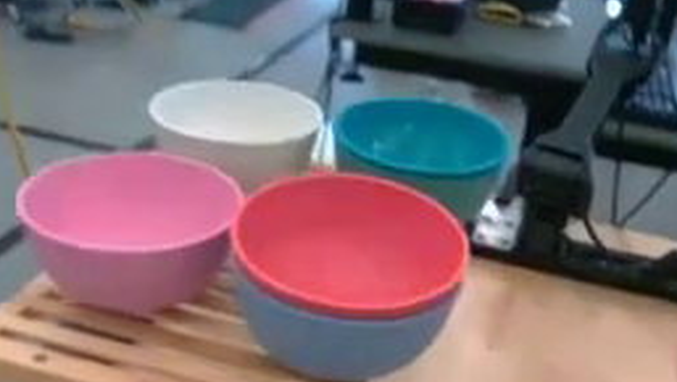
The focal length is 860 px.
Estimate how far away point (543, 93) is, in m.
1.291
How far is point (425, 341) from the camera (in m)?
0.522
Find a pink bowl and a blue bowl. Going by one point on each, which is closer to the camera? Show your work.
Pink bowl: at (125, 214), depth ≈ 63.1 cm
Blue bowl: at (335, 349), depth ≈ 50.0 cm
Compare the depths: 50.0 < 63.1
Answer: blue bowl
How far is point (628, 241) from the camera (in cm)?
113.6
